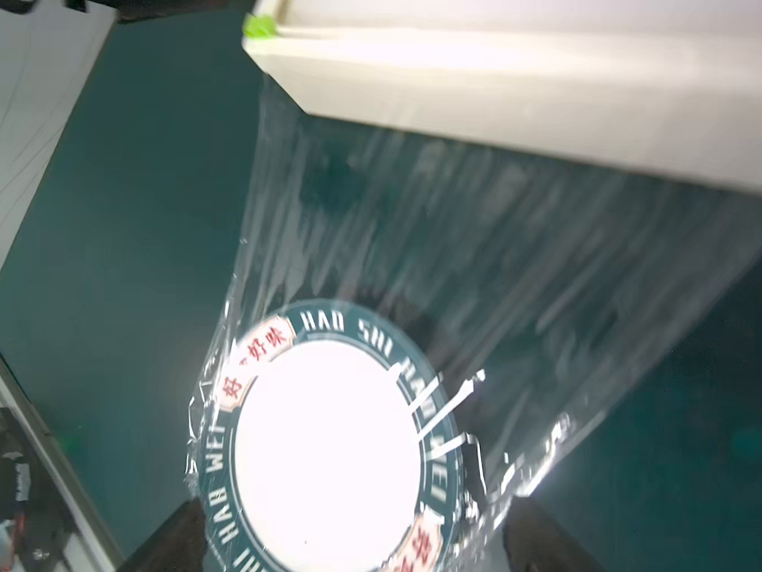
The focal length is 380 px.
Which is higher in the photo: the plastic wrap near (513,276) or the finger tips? the plastic wrap near (513,276)
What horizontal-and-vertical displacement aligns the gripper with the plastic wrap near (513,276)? 103 mm right, 1 mm up
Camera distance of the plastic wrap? 237 mm
